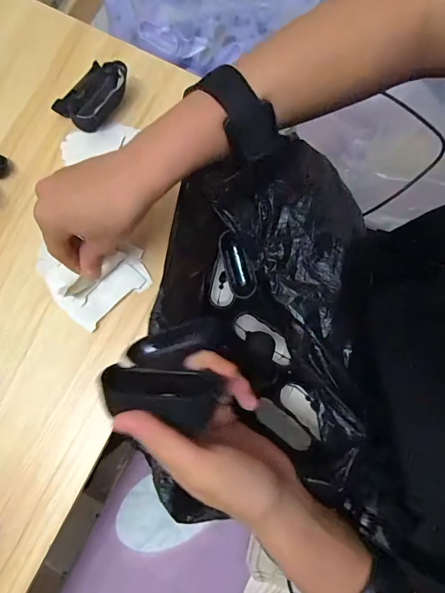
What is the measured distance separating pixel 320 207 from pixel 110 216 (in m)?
0.18

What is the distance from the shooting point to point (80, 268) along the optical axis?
334mm

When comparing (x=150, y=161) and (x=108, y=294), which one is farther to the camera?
(x=108, y=294)

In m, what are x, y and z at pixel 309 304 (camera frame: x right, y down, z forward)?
(0.072, 0.007, 0.334)

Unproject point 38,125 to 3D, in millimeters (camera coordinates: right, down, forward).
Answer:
(-181, -167, 391)

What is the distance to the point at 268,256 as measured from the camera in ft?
1.12

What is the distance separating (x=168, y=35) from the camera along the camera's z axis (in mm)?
603

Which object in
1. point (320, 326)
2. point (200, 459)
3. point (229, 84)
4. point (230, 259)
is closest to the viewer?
point (200, 459)

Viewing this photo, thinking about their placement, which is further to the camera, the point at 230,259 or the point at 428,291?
the point at 230,259

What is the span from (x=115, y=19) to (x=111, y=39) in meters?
0.31

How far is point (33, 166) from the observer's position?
1.274 ft

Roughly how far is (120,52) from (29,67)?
94mm

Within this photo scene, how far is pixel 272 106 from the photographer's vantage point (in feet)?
0.86

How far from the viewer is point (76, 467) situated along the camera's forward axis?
1.076 ft

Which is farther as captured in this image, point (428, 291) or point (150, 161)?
point (428, 291)

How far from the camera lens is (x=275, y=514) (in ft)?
0.69

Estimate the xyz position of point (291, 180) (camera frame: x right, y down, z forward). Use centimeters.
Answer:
(5.8, -9.7, 34.1)

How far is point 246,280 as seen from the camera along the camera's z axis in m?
0.38

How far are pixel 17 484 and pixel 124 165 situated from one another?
0.906ft

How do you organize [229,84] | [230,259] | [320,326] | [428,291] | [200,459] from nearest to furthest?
1. [200,459]
2. [229,84]
3. [428,291]
4. [320,326]
5. [230,259]

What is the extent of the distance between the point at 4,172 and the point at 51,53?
0.431 feet

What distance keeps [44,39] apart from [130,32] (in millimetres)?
258

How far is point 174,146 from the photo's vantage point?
265mm
